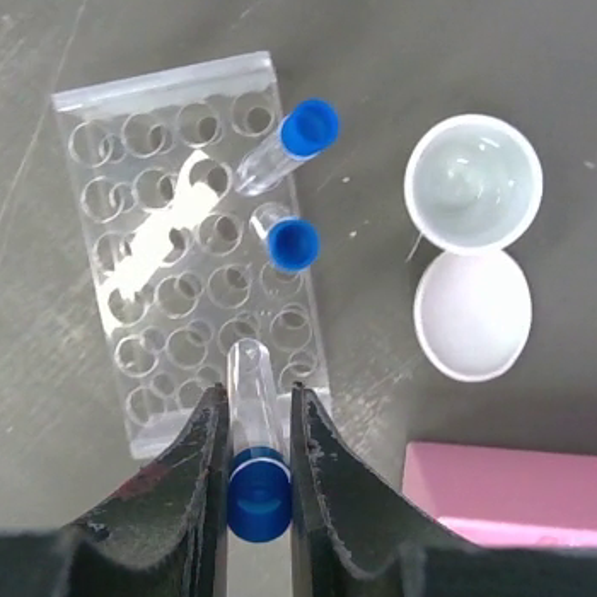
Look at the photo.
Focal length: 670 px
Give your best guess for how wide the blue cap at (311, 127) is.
Approx. 16 mm.
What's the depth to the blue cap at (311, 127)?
Approx. 171 mm.
